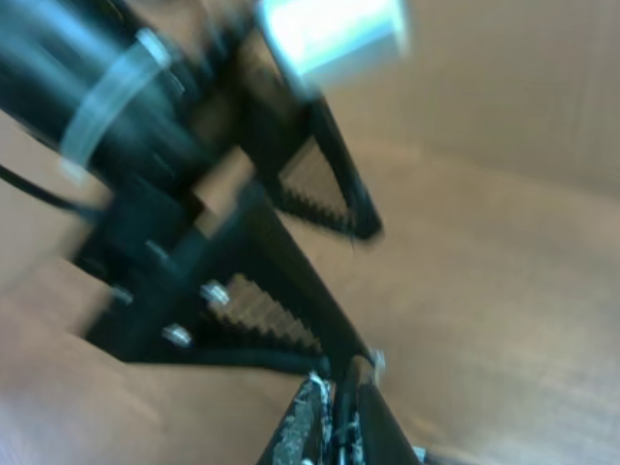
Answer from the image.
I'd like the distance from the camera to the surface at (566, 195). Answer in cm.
57.8 cm.
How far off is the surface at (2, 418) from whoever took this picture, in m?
The depth is 0.657 m.
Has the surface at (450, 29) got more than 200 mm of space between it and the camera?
Yes.
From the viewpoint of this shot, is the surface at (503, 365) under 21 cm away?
No.
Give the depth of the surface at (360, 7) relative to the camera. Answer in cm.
Maybe 12.9 cm.
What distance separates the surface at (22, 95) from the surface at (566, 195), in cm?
60.3 cm or so.
